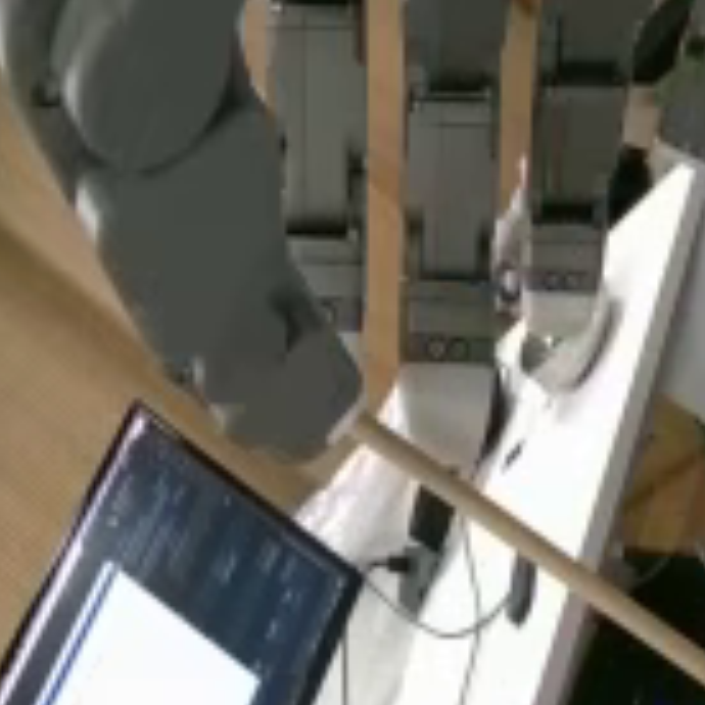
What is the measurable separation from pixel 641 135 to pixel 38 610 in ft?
7.857

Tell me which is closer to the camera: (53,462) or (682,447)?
(682,447)

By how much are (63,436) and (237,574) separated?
6.098ft

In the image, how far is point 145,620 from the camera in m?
0.828

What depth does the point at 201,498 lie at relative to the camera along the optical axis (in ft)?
2.798

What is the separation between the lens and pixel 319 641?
2.686 feet

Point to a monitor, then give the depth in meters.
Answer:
[120, 676], 0.816 meters

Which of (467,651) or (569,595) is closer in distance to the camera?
(569,595)

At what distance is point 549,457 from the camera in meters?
0.681

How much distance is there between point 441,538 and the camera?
2.854 feet

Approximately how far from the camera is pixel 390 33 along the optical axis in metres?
3.112

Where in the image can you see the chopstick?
(523, 538)

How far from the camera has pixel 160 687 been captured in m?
0.814

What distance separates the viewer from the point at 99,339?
8.399ft

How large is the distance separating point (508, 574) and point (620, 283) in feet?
0.821

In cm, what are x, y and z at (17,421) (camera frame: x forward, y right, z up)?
(247.1, -112.7, -17.5)

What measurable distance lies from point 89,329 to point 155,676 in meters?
1.910

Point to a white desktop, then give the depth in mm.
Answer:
(615,406), 586 mm

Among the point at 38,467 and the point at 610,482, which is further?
the point at 38,467

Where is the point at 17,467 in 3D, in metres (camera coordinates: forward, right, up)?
(2.450, -1.118, -0.290)
